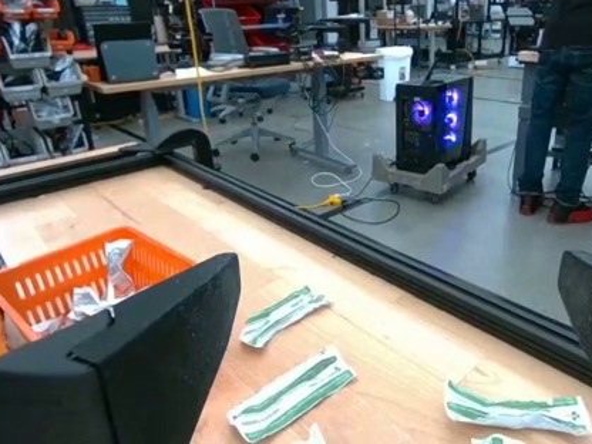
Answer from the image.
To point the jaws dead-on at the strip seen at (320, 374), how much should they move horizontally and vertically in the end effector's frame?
left: 3.4 cm; down: 18.3 cm

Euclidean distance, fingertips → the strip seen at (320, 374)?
24.8 cm

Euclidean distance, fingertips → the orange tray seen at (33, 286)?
36.8 cm

